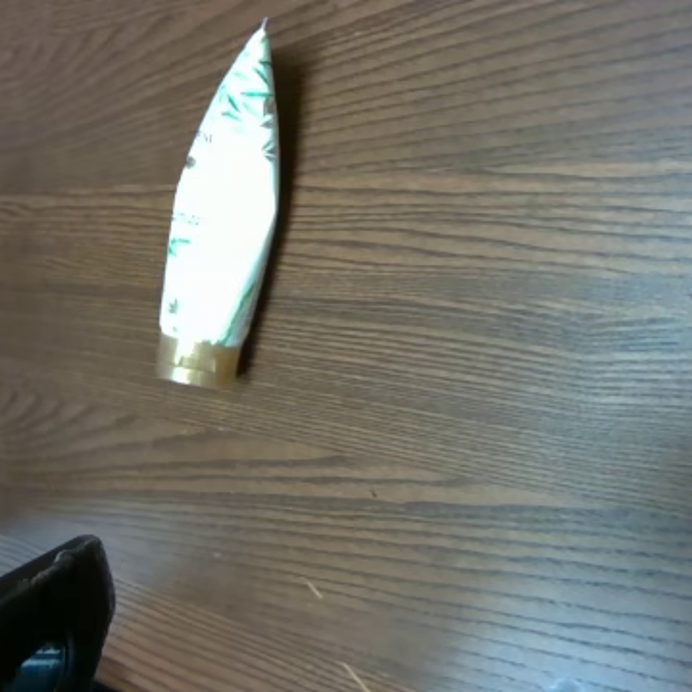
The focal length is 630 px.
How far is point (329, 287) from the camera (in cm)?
37.0
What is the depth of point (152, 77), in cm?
43.9
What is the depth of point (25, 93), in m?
0.507
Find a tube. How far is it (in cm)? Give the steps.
Position in the image: (225, 208)
Opposite edges: (199, 386), (248, 41)
Apparent size = sqrt((248 - 199)**2 + (386 - 41)**2) = 348 px
Actual size ~ 20.2 cm
Distance from the camera = focal length * actual size / apparent size = 630 * 20.2 / 348 = 36.6 cm
